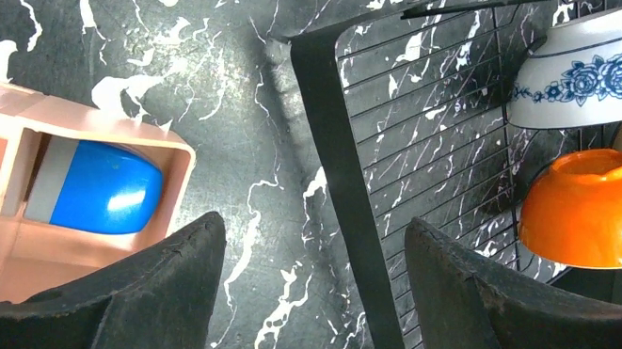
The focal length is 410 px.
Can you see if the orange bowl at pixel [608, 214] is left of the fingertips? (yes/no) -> no
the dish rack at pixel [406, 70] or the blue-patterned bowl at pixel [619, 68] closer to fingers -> The dish rack, it's closer.
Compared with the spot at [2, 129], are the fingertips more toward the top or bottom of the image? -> The fingertips are nearer the bottom of the image than the spot at [2, 129].
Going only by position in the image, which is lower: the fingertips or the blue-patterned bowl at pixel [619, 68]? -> The fingertips are lower in the image.
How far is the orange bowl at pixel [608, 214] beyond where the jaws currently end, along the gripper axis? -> Close to 0.07 m.
